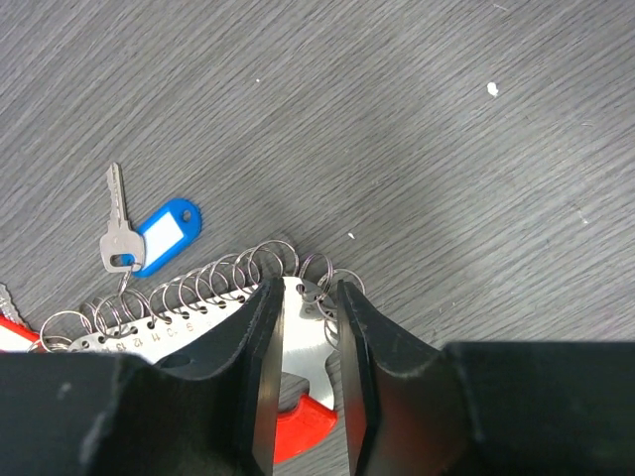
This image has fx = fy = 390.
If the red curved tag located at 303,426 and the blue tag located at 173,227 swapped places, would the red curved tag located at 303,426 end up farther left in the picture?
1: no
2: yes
2: yes
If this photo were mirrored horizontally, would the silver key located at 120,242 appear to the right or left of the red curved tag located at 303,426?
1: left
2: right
2: right
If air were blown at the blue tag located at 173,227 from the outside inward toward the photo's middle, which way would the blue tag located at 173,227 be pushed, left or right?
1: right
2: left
1: right
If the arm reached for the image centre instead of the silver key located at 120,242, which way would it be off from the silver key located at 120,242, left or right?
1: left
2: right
2: right
